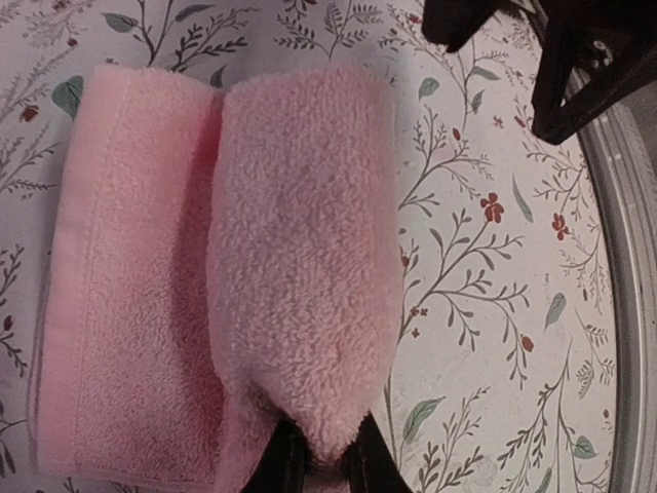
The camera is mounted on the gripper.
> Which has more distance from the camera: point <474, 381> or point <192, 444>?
Point <474, 381>
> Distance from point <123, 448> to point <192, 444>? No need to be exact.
Around 1 in
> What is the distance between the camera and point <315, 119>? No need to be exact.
Around 4 in
